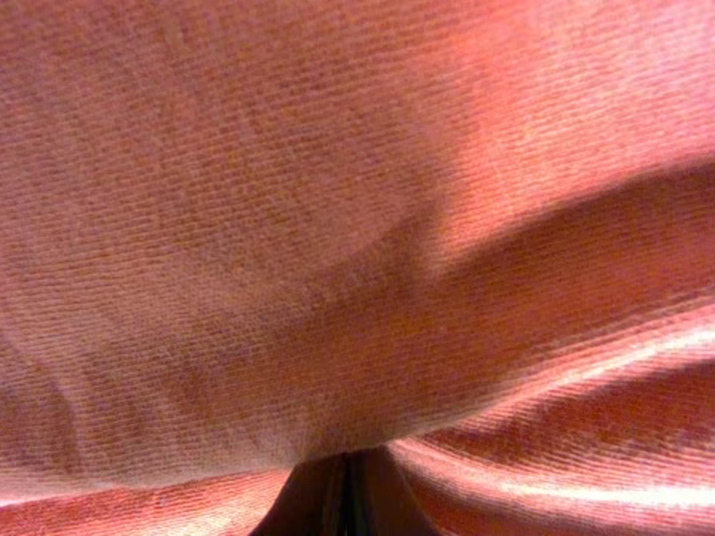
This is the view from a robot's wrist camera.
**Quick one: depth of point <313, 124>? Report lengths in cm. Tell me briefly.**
Point <313, 124> lies at roughly 6 cm from the camera.

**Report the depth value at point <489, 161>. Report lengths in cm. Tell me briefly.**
Looking through the camera, point <489, 161> is about 6 cm away.

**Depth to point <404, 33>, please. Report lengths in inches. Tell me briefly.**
From where the picture was taken, point <404, 33> is about 2 in away.

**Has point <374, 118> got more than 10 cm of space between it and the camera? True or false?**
false

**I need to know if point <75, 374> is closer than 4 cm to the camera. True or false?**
false

